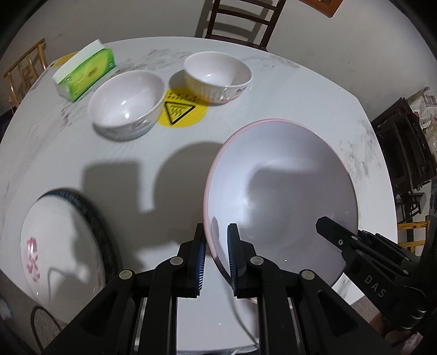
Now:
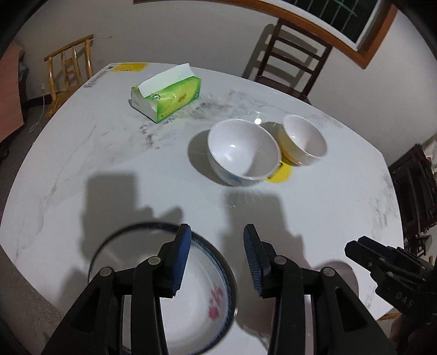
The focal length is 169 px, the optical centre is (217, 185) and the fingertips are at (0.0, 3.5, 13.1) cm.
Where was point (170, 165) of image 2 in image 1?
[76, 137]
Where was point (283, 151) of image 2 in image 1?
[191, 92]
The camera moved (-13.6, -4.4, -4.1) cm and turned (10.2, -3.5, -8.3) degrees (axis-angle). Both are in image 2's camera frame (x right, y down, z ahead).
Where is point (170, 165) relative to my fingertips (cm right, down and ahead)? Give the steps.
Same point in image 1: (76, 137)
Lens distortion: too large to triangulate
Depth by eye ≈ 27.2 cm
Right of the camera ≈ -7.8 cm
Down from the camera ≈ -3.3 cm
From the fingertips = (right, down, depth) - fingertips = (-7.8, -3.3, 27.2) - (0.0, 3.5, 13.1) = (-7.8, -6.8, 14.1) cm
If I closed now, would that point be between the fingertips? no
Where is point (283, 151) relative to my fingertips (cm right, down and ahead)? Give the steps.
Same point in image 1: (191, 92)
Lens distortion: too large to triangulate
Depth by eye ≈ 30.8 cm
Right of the camera ≈ 12.8 cm
Down from the camera ≈ -6.7 cm
From the fingertips = (right, down, depth) - fingertips = (12.8, -6.7, 30.8) - (0.0, 3.5, 13.1) = (12.8, -10.2, 17.7) cm
If I closed now, would that point be between the fingertips? no
